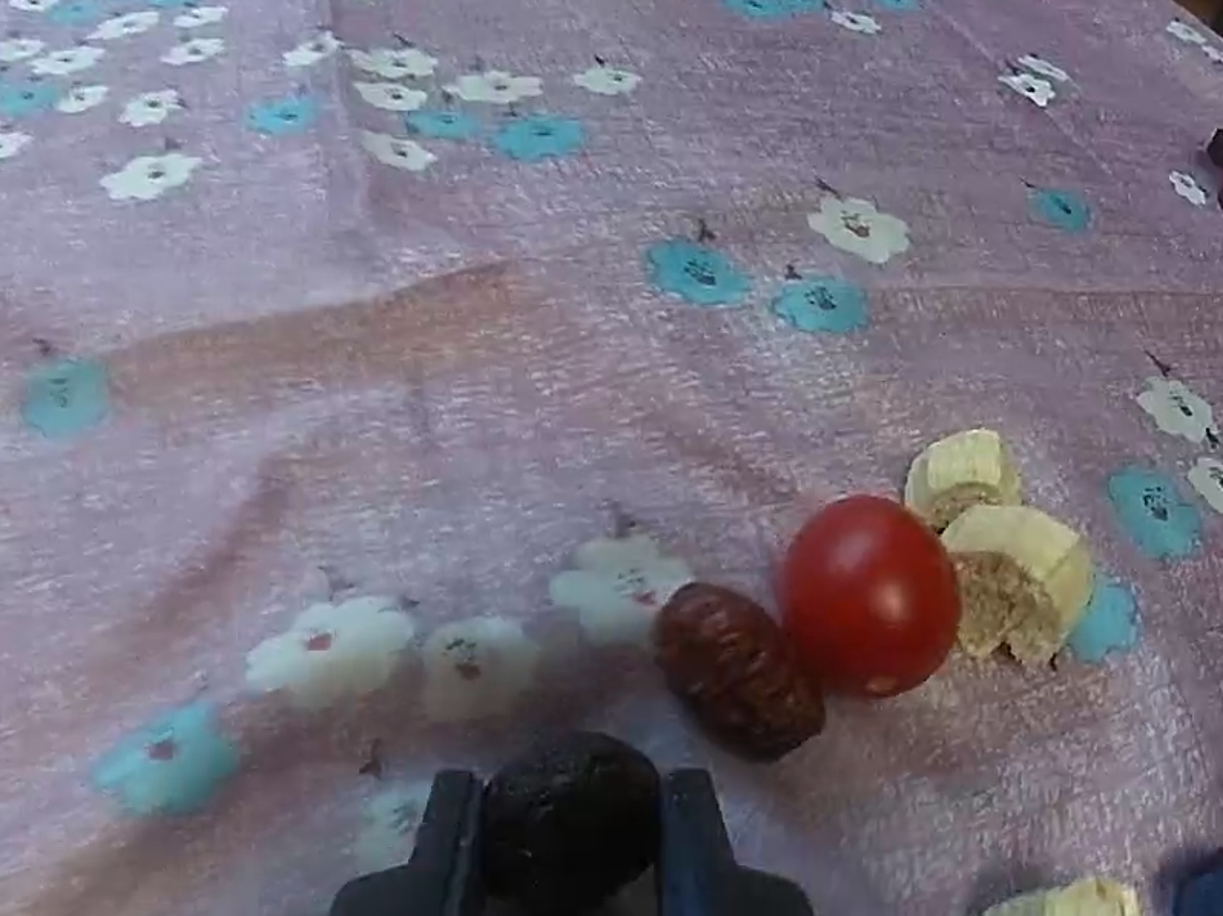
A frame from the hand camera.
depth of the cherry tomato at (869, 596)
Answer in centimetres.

From the viewpoint of this photo, the cherry tomato at (869, 596) is 13.4 centimetres away.

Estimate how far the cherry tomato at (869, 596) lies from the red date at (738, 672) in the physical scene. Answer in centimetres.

Going straight from the red date at (738, 672) to the cherry tomato at (869, 596) covers 2.3 centimetres.

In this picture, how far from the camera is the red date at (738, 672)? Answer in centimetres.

Relative to the camera, the red date at (738, 672) sits at a depth of 13.4 centimetres.

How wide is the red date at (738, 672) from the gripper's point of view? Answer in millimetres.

The width across the red date at (738, 672) works out to 19 millimetres.

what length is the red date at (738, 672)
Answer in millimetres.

Tip to tip, the red date at (738, 672) measures about 30 millimetres.

